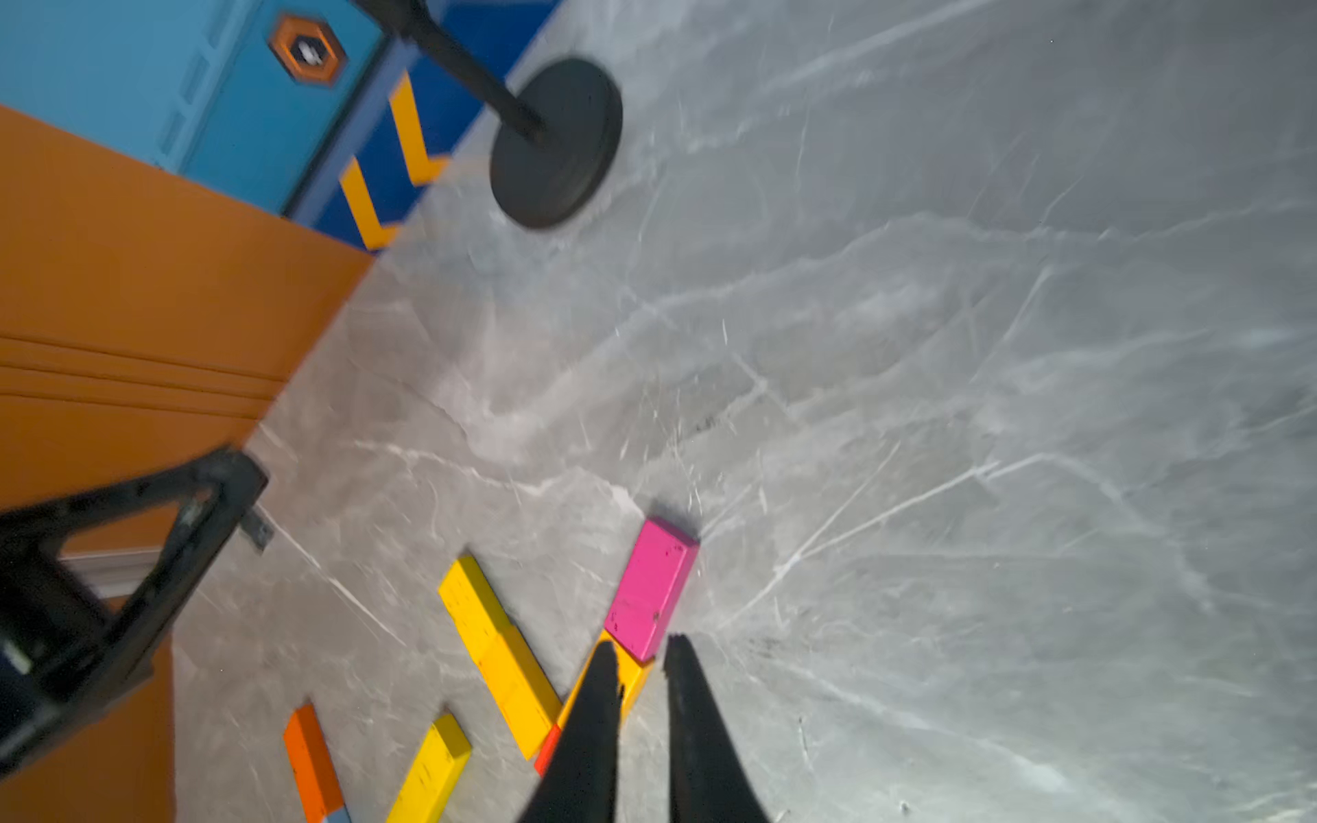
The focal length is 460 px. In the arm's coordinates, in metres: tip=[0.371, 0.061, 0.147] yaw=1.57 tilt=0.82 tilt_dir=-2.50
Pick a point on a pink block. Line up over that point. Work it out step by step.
Pink block: pixel (651, 585)
Going straight down, the gripper lands at: (809, 567)
Error right in the picture ≈ -0.076 m
Error up in the picture ≈ -0.013 m
Picture right, in the arm's axes = (cos(yaw), sin(yaw)) = (cos(1.57), sin(1.57)) = (0.001, 1.000)
Picture up, in the arm's axes = (-sin(yaw), cos(yaw)) = (-1.000, 0.001)
Move = error right × picture right + error up × picture up = -0.076 × (0.001, 1.000) + (-0.013) × (-1.000, 0.001) = (0.013, -0.076) m
New position = tip + move = (0.371, 0.061) + (0.013, -0.076) = (0.384, -0.015) m
Distance to move = √(0.013² + (-0.076)²) = 0.077 m
Lined up to begin with (within 0.02 m)? 0.077 ≥ 0.02, so no
